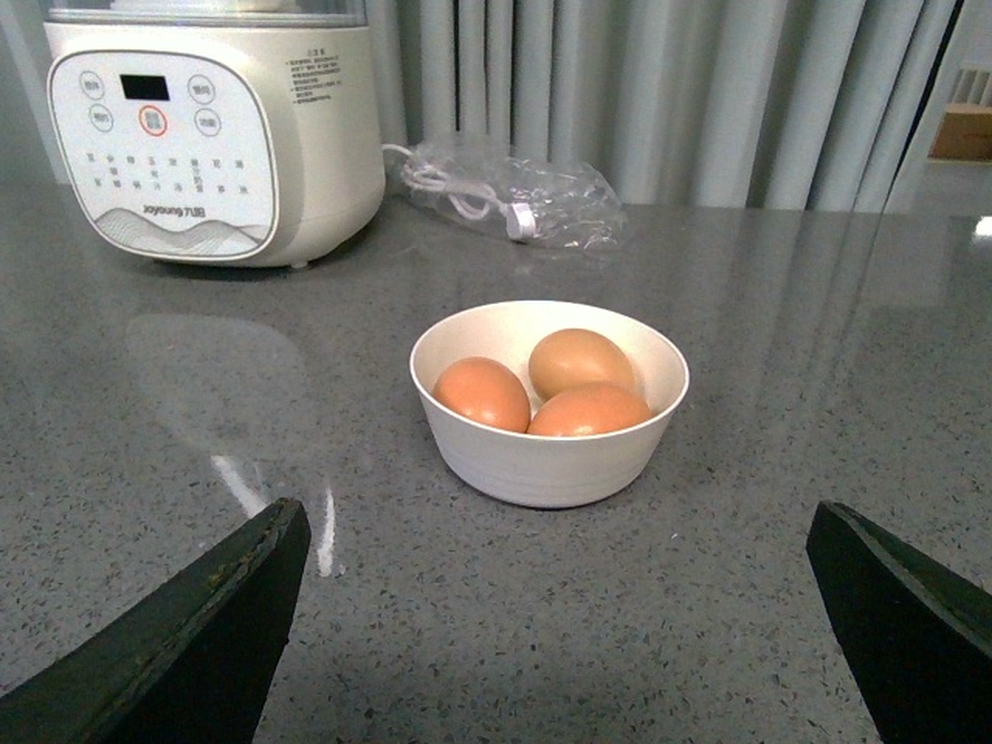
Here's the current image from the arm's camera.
To grasp the egg at (481, 388), the jaws have to slide left.
The approach-axis offset between the TCP and the egg at (481, 388) is 0.144 m.
Distance from the claw tips to the white bowl at (521, 468) is estimated at 0.130 m.
